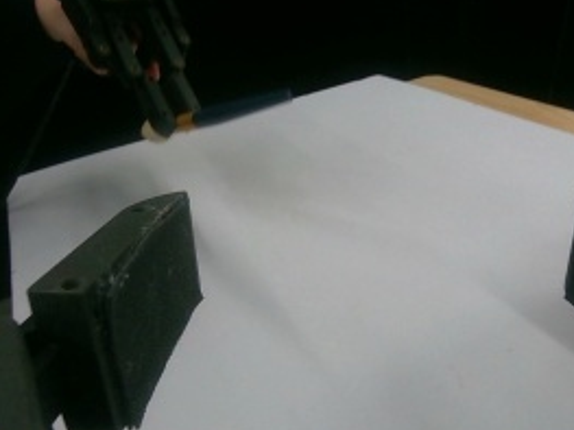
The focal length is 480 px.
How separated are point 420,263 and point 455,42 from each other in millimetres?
1039

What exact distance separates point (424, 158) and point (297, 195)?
13.0 centimetres

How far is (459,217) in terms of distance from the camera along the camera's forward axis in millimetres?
354

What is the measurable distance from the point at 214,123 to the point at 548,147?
399 millimetres

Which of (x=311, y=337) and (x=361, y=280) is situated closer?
(x=311, y=337)

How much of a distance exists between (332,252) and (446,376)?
13.5 centimetres

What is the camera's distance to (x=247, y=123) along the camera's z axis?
61.3cm

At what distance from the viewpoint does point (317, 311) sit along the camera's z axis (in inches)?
11.54

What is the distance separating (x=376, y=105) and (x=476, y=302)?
38.1 centimetres

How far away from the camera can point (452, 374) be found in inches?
9.11

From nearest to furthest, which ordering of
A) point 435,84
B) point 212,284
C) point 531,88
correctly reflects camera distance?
point 212,284 < point 435,84 < point 531,88

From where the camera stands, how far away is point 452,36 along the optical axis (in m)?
1.160

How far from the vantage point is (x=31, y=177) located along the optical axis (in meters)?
0.565

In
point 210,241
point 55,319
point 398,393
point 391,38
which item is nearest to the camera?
point 55,319

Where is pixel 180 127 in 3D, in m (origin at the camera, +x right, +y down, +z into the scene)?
(-0.078, -0.064, 0.367)

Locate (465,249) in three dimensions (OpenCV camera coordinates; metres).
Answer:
(0.125, 0.024, 0.317)

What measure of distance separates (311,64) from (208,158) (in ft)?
1.527

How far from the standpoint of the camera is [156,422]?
0.246 meters

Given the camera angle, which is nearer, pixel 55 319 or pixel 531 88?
pixel 55 319

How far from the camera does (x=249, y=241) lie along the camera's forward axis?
377mm

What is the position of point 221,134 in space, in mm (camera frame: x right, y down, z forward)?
(-77, -98, 595)

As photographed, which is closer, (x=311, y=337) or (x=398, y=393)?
(x=398, y=393)

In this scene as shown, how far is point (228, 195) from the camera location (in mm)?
451
